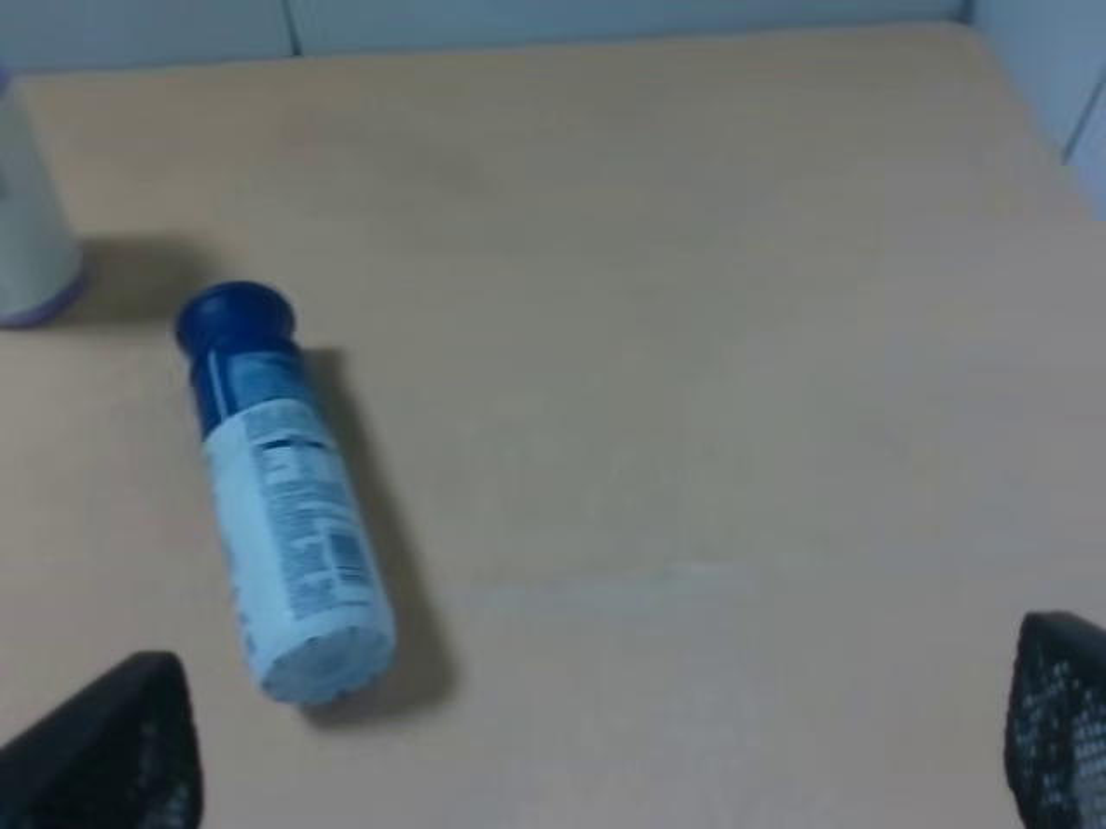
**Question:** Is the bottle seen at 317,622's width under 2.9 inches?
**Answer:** yes

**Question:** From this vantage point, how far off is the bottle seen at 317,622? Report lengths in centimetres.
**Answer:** ~34.8 centimetres

